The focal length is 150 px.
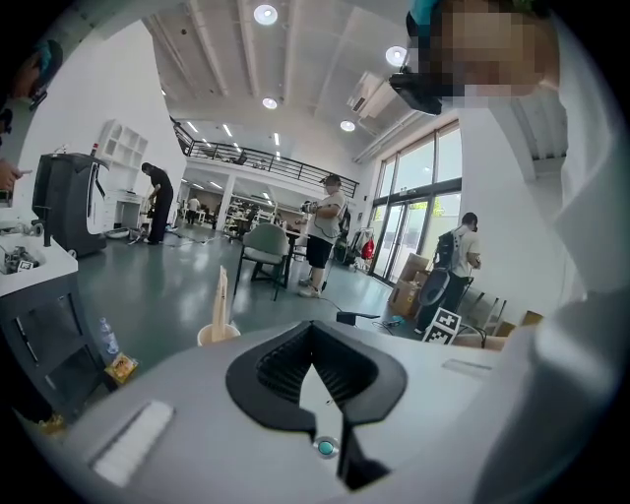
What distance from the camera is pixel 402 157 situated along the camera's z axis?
4.15 metres

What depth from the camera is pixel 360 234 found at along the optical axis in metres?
4.70

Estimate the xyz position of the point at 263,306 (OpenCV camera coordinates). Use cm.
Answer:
(-45.9, 57.5, 137.6)

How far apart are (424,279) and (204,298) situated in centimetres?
284.6

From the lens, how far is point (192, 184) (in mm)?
6258

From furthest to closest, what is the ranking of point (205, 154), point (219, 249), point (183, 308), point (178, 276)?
point (205, 154), point (219, 249), point (178, 276), point (183, 308)

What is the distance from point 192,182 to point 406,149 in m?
9.63

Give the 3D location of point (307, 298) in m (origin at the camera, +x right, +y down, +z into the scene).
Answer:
(-0.029, 0.643, 1.838)

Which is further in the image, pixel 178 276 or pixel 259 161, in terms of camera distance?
pixel 259 161

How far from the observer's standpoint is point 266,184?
18.576 feet

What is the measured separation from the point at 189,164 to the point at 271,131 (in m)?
3.94

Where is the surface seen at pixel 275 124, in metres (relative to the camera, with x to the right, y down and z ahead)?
(-1.531, -5.489, 5.357)

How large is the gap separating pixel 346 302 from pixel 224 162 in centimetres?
659.0

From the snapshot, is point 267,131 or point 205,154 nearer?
point 205,154

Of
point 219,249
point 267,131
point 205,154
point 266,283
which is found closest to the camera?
point 266,283

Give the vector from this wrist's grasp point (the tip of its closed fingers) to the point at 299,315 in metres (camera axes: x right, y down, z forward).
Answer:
(-0.110, 0.620, 1.302)

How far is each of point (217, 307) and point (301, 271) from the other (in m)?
2.79

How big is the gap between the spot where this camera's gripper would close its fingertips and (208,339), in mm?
264

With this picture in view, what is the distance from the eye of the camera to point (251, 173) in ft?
17.54

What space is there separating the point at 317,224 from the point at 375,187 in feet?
15.23

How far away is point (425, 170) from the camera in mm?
3132

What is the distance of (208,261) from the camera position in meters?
2.05

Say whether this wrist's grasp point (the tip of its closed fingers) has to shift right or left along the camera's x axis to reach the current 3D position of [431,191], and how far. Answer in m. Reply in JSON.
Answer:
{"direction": "right", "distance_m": 2.887}

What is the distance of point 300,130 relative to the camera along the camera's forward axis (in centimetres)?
555.2

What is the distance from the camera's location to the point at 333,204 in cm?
179.9

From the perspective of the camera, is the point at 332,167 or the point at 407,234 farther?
the point at 332,167

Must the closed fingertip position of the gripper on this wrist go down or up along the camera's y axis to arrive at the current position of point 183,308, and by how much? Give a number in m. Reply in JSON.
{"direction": "down", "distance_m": 0.434}
